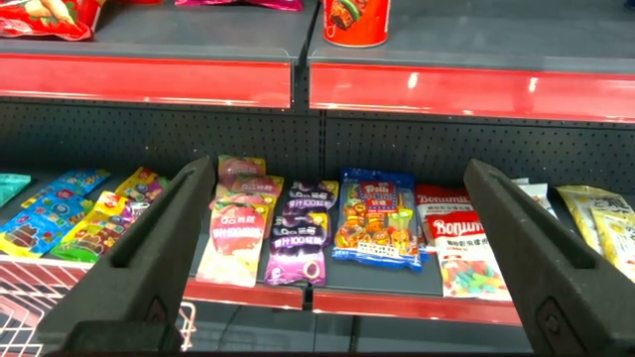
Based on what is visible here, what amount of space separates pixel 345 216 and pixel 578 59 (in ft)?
1.459

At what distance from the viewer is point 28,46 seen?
1.012 ft

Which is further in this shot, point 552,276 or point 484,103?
point 484,103

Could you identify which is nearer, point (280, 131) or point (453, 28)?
point (453, 28)

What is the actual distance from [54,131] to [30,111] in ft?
0.189

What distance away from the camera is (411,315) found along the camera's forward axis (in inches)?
22.56

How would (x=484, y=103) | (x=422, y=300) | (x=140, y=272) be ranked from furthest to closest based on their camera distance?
(x=422, y=300) → (x=484, y=103) → (x=140, y=272)

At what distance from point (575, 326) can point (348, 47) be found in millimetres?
285

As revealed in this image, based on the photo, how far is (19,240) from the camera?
0.636 metres

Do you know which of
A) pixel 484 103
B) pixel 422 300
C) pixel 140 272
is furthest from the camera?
pixel 422 300

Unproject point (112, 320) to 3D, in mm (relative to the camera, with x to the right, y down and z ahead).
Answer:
(-42, 27, 64)

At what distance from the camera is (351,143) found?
70.9 centimetres

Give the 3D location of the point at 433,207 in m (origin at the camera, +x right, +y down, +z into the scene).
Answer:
(0.240, 0.046, 0.677)

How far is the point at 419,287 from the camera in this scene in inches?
22.52

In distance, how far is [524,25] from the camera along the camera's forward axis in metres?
0.352

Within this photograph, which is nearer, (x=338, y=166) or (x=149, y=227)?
(x=149, y=227)

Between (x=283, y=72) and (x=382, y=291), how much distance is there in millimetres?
427

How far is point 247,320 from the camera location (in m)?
0.923

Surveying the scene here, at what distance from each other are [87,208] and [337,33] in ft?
2.293

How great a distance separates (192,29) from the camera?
34.9 cm

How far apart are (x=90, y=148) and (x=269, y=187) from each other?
0.454m

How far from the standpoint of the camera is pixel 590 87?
0.871ft

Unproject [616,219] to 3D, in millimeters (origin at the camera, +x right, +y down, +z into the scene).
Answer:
(617, 69, 663)
